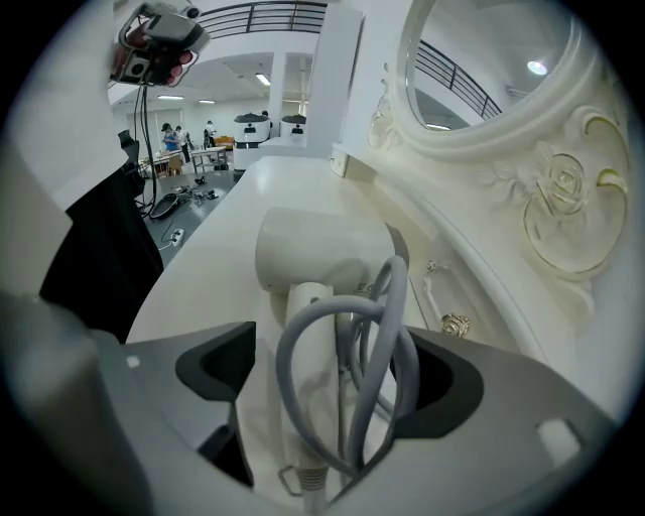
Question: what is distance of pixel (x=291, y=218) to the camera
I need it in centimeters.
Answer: The camera is 11.3 cm from pixel (x=291, y=218).

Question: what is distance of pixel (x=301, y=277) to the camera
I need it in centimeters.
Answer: The camera is 10.7 cm from pixel (x=301, y=277).

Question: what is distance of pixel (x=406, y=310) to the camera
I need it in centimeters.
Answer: The camera is 15.4 cm from pixel (x=406, y=310).

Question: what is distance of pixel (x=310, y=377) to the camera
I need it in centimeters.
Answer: The camera is 6.8 cm from pixel (x=310, y=377).

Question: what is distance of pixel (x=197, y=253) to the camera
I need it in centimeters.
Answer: The camera is 16.4 cm from pixel (x=197, y=253).

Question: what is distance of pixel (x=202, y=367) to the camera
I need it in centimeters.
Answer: The camera is 4.0 cm from pixel (x=202, y=367).

